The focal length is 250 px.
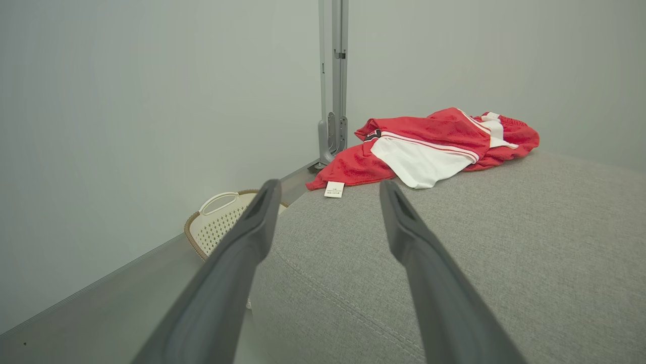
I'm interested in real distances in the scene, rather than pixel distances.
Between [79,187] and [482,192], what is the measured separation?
2.283ft

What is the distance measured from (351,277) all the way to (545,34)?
734 mm

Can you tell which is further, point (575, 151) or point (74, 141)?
point (575, 151)

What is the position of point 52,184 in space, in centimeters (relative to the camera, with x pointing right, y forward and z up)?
(-49.2, 42.8, -1.9)

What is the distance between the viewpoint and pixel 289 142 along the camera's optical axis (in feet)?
2.808

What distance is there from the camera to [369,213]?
311 millimetres

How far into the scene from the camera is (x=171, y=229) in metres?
0.619

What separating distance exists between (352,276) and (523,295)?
151 millimetres

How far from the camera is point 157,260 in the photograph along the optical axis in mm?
589

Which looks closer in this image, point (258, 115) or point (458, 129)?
point (458, 129)

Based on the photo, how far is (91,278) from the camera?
503 mm

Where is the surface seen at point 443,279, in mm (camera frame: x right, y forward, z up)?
(33, 67, -29)

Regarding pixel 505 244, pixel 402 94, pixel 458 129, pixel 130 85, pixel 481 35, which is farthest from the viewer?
pixel 402 94

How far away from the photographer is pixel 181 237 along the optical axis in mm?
646

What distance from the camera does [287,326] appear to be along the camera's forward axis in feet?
0.855

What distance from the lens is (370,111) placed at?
3.053 feet

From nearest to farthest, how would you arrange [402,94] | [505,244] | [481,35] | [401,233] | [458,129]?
[401,233]
[505,244]
[458,129]
[481,35]
[402,94]

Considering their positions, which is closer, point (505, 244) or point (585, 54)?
point (505, 244)

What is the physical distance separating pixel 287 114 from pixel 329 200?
1.776 ft

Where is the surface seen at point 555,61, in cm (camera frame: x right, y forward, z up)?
(56.6, 57.1, 27.3)

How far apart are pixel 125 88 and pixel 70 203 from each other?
24.6 centimetres

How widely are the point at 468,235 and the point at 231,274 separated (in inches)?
10.84

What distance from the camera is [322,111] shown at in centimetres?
94.2
